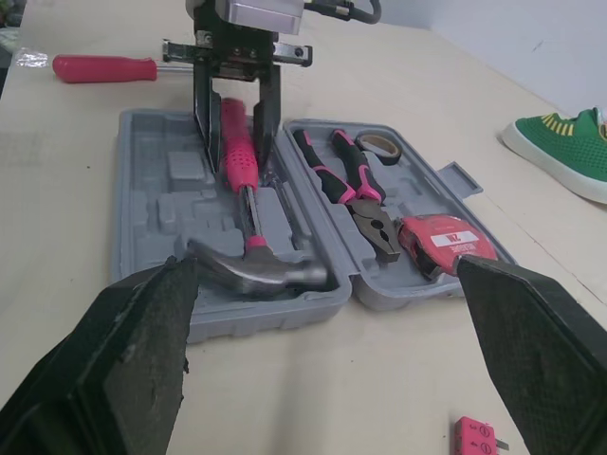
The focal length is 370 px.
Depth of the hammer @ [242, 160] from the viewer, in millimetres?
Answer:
259 millimetres
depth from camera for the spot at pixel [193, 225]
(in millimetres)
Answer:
218 millimetres
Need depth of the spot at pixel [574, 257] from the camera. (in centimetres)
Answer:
31.6 centimetres
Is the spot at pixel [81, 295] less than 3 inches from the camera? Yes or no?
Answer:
no
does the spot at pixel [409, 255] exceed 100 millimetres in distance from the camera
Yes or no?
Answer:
yes
